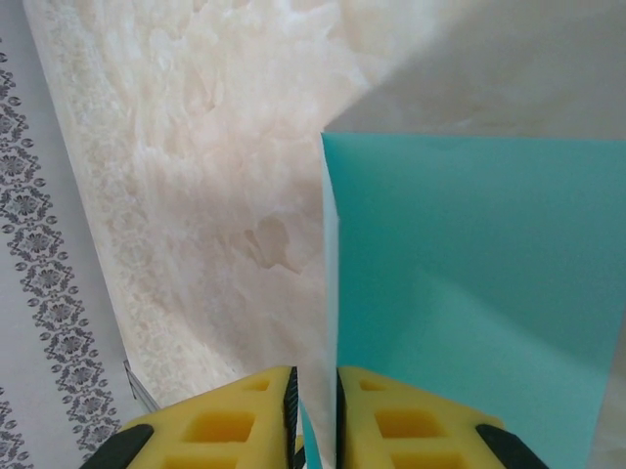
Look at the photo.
the teal paper seen at (x=483, y=251) left/right of gripper ... Right.
